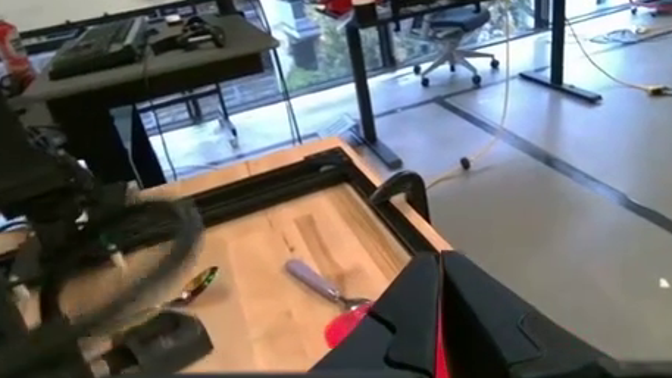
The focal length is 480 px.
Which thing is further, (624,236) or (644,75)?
(644,75)

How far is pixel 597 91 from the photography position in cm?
291.1

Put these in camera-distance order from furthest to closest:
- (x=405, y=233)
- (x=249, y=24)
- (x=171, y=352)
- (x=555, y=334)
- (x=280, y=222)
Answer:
(x=249, y=24), (x=280, y=222), (x=405, y=233), (x=171, y=352), (x=555, y=334)

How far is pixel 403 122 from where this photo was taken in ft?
10.036

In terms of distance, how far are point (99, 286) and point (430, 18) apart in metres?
3.257

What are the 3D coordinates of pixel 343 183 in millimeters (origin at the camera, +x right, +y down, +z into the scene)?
(12, -8, 688)

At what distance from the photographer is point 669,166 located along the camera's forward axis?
2.048 metres

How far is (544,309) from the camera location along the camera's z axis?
149.8 centimetres

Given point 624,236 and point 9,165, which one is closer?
point 9,165

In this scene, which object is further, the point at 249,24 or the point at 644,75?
the point at 644,75

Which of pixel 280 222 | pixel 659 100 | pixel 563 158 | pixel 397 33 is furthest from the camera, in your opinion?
pixel 397 33

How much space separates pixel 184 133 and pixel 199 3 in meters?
0.899

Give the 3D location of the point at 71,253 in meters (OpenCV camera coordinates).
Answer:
(-0.322, 0.080, 0.623)

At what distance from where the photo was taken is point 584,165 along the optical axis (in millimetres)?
2207

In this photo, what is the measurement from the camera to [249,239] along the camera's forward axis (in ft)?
2.007

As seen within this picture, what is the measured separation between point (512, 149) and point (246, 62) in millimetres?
1886

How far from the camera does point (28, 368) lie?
173 millimetres

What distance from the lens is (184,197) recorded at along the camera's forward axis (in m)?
0.711

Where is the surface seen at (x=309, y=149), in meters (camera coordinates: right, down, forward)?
(-0.040, -0.064, 0.777)

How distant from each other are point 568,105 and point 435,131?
0.853 metres

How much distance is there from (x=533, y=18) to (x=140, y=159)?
3.546m

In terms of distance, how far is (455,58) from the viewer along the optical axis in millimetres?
3458

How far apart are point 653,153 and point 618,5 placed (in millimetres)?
2639
